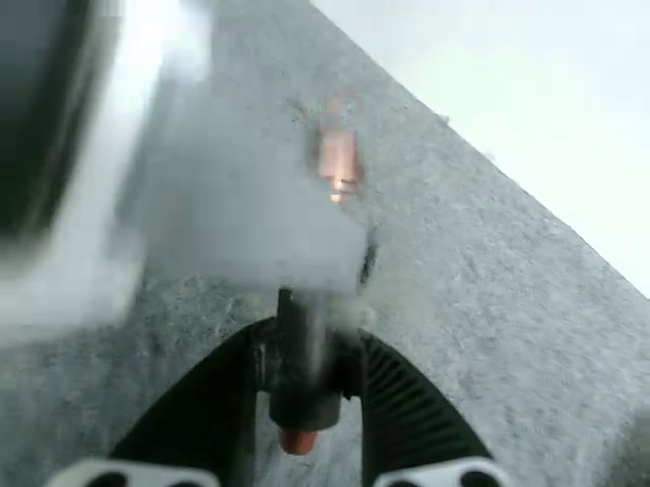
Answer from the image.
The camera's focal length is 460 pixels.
The depth at the black sleeve seen at (305, 370) is 4.5 in.
Seen from the camera, the spot at pixel (158, 316) lies at a depth of 8.2 in.
The black sleeve seen at (305, 370) and the spot at pixel (403, 171) sit about 12.2 in from each other.
The depth at the spot at pixel (13, 434) is 6.2 in.
From the look of it, the spot at pixel (454, 106) is 19.5 in from the camera.
Out of the spot at pixel (425, 449) and the spot at pixel (397, 85), the one further from the camera is the spot at pixel (397, 85).
Looking at the spot at pixel (403, 171) and the spot at pixel (414, 329), the camera sits closer to the spot at pixel (414, 329).
